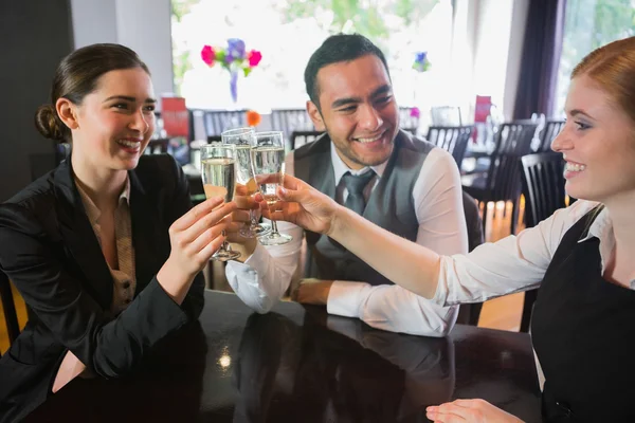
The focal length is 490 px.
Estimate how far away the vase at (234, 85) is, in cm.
387.5
